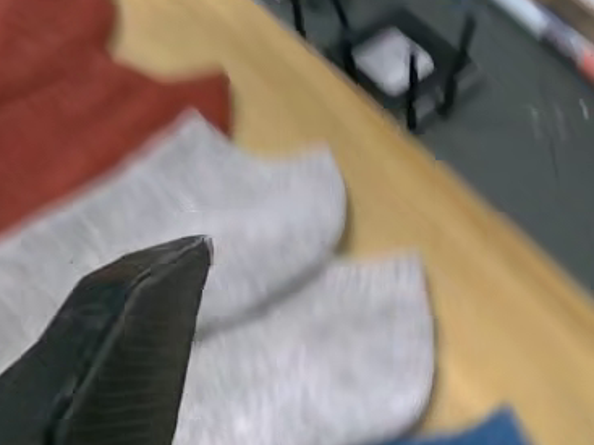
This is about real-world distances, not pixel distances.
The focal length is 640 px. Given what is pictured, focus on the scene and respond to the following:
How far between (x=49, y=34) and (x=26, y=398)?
1.029 feet

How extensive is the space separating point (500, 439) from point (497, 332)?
1.63 inches

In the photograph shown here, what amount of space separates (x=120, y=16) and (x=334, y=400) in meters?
0.241

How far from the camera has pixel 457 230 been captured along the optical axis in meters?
0.253

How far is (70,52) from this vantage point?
33.6 centimetres

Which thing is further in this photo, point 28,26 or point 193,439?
point 28,26

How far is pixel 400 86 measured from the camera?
1023 mm

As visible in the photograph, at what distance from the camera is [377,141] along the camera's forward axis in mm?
283

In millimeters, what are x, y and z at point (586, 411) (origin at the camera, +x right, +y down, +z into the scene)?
(98, 65, 207)

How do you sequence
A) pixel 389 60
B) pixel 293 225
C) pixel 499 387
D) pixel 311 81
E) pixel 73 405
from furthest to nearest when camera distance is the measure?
pixel 389 60 → pixel 311 81 → pixel 293 225 → pixel 499 387 → pixel 73 405

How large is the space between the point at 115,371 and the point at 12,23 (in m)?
0.327

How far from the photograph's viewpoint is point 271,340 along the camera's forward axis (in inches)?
9.33

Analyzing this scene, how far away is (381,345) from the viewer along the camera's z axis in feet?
0.745

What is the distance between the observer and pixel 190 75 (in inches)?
12.38

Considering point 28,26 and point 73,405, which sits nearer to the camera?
point 73,405

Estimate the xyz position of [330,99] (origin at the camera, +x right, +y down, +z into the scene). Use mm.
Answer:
(17, -59, 301)

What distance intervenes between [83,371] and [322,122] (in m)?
0.235

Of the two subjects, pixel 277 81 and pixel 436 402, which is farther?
pixel 277 81

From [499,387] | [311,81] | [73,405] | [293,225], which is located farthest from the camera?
[311,81]

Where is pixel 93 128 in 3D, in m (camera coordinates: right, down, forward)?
(-0.092, -0.043, 0.304)

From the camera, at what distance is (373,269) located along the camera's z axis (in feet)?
0.800

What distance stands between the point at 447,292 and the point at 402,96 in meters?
0.819

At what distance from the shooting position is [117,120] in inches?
11.99
